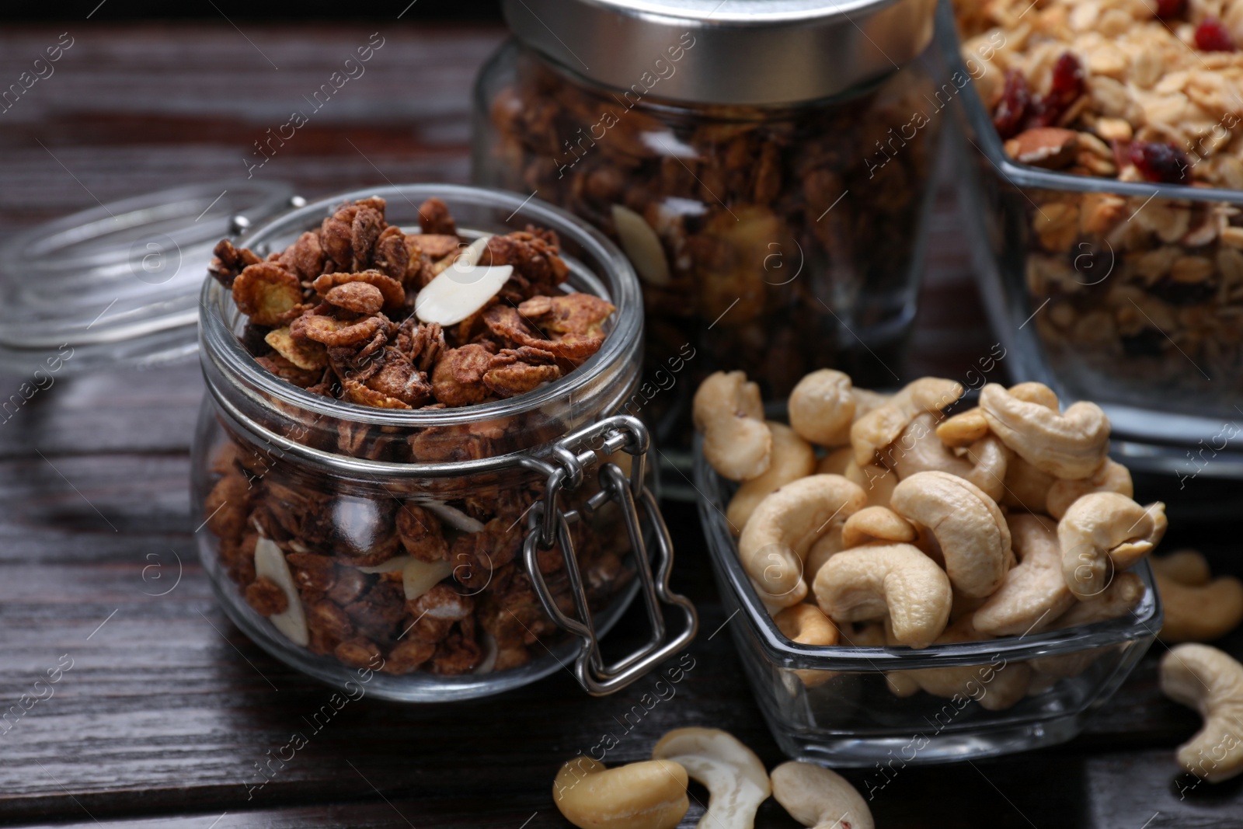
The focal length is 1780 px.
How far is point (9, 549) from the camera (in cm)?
40.3
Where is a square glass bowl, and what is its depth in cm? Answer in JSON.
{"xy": [919, 722], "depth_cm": 35.3}
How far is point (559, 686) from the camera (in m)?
0.376
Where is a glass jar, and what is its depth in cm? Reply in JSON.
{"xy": [434, 499], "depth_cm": 34.1}
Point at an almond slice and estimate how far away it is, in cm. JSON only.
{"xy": [285, 582], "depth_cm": 35.0}
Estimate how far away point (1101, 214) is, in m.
0.385
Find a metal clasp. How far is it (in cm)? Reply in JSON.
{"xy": [559, 534], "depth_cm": 34.7}
